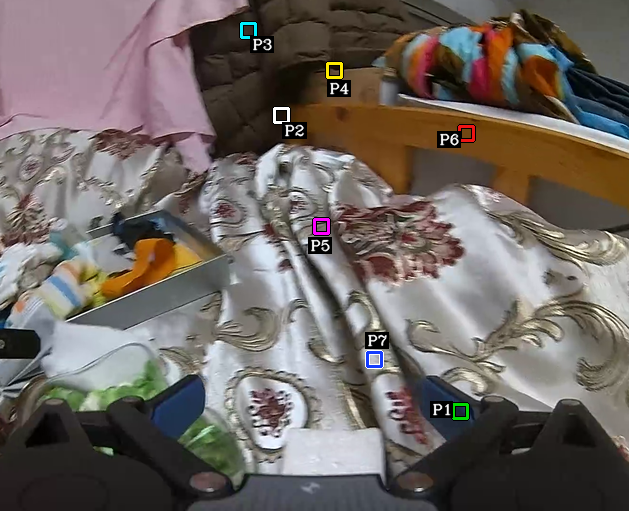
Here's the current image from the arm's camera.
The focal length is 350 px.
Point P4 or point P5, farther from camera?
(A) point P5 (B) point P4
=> B
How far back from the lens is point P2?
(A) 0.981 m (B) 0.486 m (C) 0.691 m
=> C
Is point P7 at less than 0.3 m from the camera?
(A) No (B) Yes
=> B
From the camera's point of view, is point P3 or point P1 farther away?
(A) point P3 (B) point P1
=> A
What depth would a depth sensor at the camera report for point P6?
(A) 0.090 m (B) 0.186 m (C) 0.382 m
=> C
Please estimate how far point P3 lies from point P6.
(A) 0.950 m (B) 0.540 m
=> B
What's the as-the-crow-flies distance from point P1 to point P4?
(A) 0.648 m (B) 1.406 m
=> A
